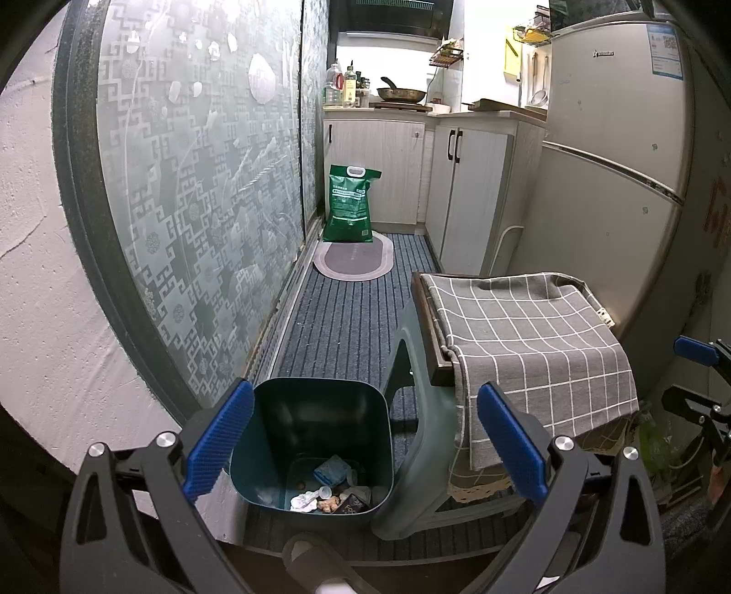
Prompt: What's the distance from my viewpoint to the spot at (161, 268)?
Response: 12.1 inches.

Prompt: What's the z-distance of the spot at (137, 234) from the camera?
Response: 9.9 inches.

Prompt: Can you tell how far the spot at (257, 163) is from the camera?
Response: 23.2 inches.

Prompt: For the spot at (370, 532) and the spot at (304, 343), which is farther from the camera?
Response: The spot at (304, 343).

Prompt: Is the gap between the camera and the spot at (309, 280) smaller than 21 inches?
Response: Nope.

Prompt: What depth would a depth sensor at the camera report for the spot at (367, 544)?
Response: 16.4 inches.

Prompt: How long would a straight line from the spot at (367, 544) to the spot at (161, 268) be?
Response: 24.5 inches.

